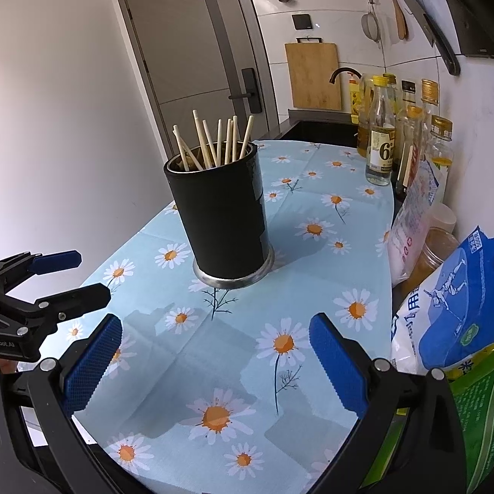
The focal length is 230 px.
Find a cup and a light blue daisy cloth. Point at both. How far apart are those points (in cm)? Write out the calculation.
Cup: pixel (219, 203), depth ≈ 23.3 cm
Light blue daisy cloth: pixel (215, 395), depth ≈ 20.5 cm
Gap in the image plane ≈ 19.5 cm
Depth gap = 23.3 - 20.5 = 2.8 cm
Straight-line distance = √(gap in the image plane² + depth gap²) = √(19.5² + 2.8²) = 19.7 cm
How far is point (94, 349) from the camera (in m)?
0.083
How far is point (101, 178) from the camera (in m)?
1.368
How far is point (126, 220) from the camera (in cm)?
163.2
